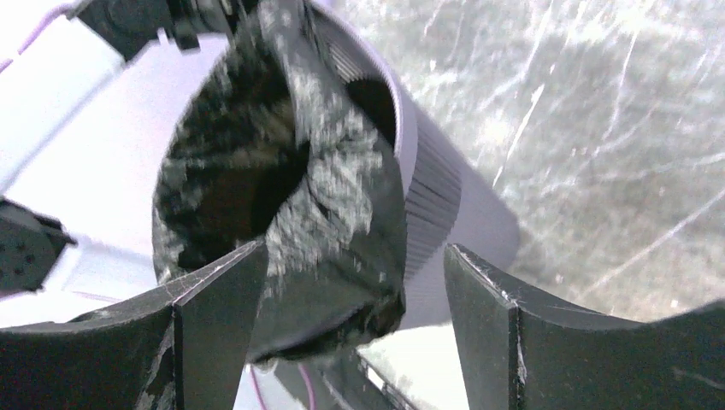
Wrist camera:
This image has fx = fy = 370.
lateral offset of the bag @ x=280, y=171 from the gripper fingers, in cm? Leave out the unit. Positive means right. -8.8
How far must you still advance to be level with the bag, in cm? Leave out the unit. 19.4
